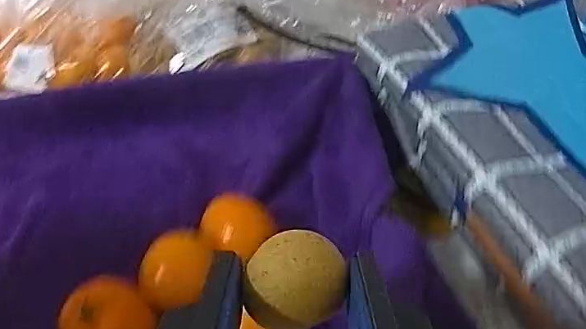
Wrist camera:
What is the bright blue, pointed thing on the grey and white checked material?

A star shape

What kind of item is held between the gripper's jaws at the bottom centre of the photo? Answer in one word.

Fruit

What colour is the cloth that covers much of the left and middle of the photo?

Purple

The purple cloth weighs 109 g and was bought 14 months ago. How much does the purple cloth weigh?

109 g

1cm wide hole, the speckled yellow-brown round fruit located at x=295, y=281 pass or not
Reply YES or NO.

NO

